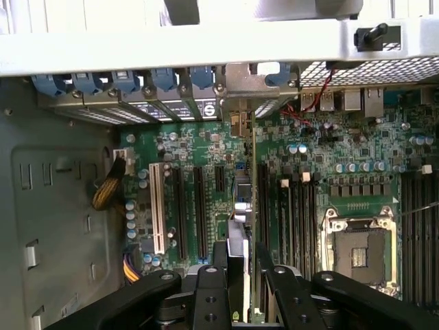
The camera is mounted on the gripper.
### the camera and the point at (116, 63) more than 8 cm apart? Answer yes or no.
yes

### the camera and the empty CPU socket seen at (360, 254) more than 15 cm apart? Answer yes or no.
yes

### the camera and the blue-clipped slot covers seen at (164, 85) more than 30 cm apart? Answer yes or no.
no

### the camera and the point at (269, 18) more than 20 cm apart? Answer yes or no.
yes

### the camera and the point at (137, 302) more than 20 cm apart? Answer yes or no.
no

